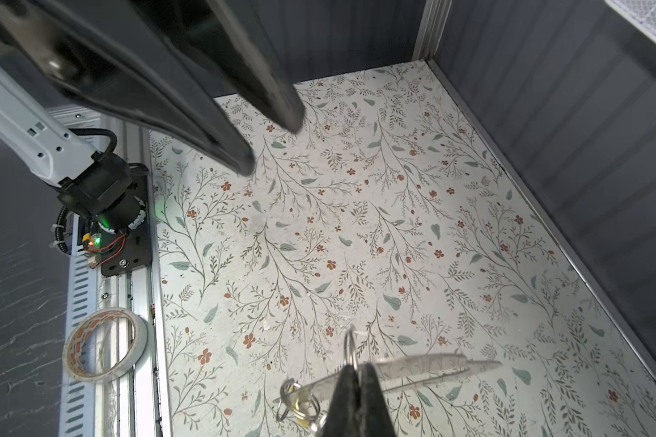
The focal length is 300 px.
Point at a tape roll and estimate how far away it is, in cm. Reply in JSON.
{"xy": [111, 314], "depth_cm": 44.5}
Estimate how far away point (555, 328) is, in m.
0.514
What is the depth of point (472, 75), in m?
0.754
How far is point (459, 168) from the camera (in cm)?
66.6
